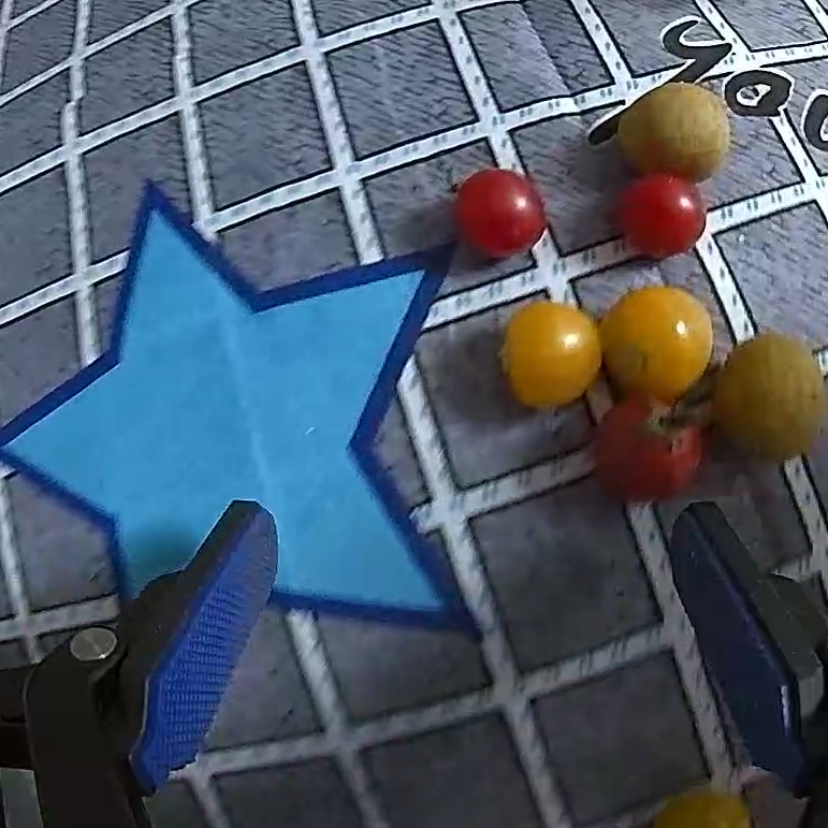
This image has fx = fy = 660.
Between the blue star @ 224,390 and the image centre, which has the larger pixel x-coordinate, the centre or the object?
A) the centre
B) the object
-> A) the centre
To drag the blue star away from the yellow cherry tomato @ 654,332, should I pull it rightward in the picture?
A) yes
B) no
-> B) no
